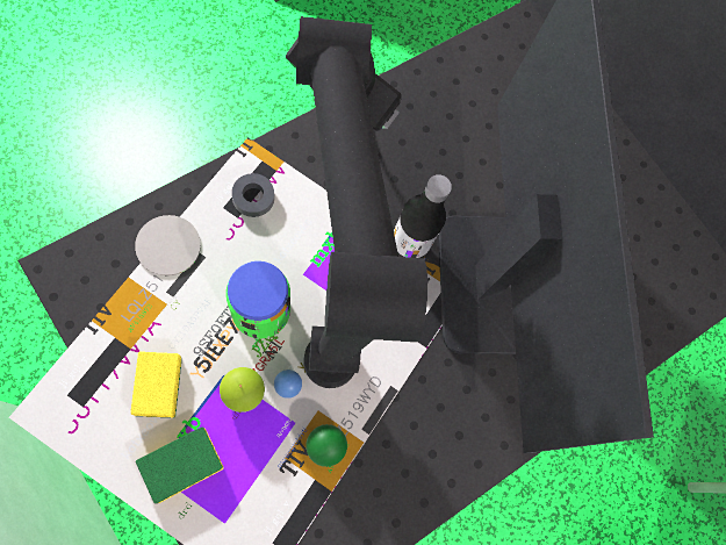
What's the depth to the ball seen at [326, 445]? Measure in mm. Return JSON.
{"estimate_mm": 898}
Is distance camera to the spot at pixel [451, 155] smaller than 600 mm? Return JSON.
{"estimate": false}
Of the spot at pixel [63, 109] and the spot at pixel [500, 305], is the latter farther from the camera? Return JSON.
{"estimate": false}
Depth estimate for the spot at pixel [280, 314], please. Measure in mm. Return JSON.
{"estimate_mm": 902}
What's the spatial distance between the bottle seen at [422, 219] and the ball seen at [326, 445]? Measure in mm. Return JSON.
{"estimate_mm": 325}
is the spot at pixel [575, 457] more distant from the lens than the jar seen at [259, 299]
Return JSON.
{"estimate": true}
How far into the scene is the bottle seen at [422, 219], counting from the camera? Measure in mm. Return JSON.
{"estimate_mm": 892}
